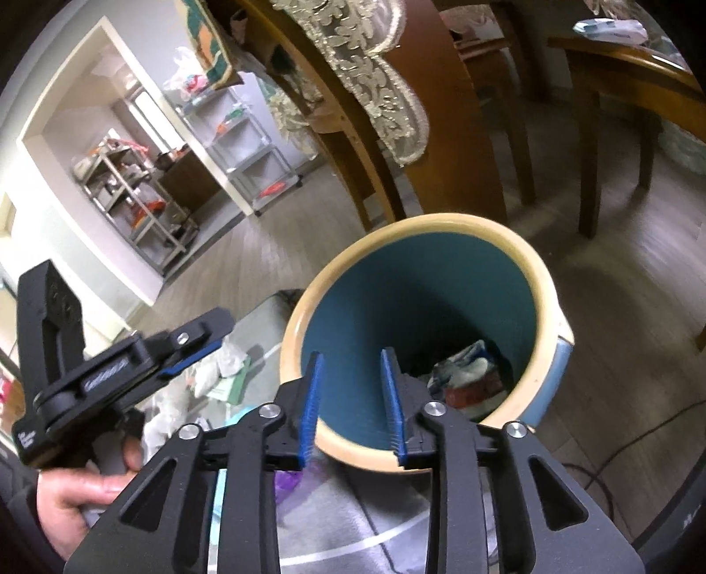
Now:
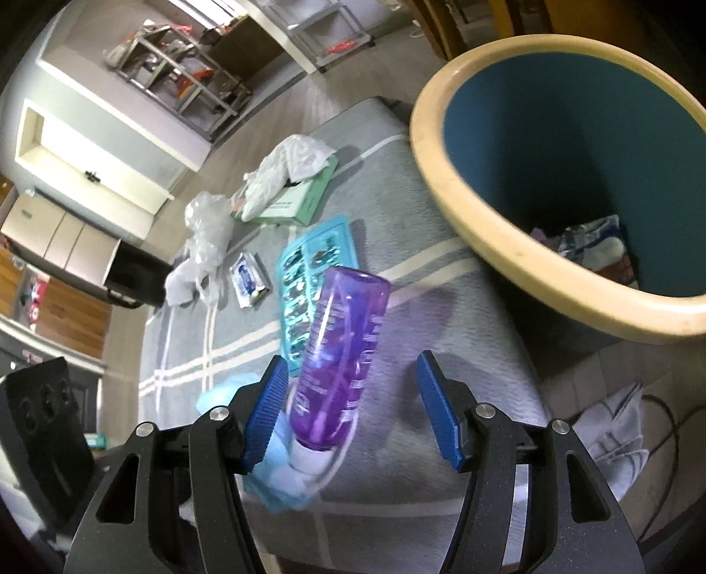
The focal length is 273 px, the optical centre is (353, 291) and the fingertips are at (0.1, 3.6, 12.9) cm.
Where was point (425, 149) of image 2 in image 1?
[285, 373]
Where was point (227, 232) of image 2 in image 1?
[186, 400]
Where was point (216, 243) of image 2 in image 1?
[179, 409]
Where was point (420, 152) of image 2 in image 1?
[283, 375]
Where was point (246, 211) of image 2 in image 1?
[197, 391]
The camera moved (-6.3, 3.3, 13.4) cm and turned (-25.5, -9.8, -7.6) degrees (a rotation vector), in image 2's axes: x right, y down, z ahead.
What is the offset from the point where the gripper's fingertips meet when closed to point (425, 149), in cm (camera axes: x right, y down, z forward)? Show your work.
In image 1: (285, 373)
Lens distortion: too large to triangulate
Depth: about 12.9 cm
Right of the camera: about 3.9 cm
Down from the camera: about -7.7 cm
From the fingertips = (right, down, depth) - fingertips = (3.9, -7.7, 12.9) - (0.1, 3.6, 12.9) = (3.8, -11.3, 0.0) cm
Is that point where the fingertips would close? no
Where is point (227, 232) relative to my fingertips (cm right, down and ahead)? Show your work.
In image 1: (186, 400)
Lens distortion: too large to triangulate
Depth: about 26.7 cm
Right of the camera: about -13.7 cm
Down from the camera: about -6.4 cm
From the fingertips = (right, down, depth) - fingertips = (-13.7, -6.4, 26.7) - (0.1, 3.6, 12.9) = (-13.8, -10.0, 13.8) cm
Is that point where the fingertips would close? no
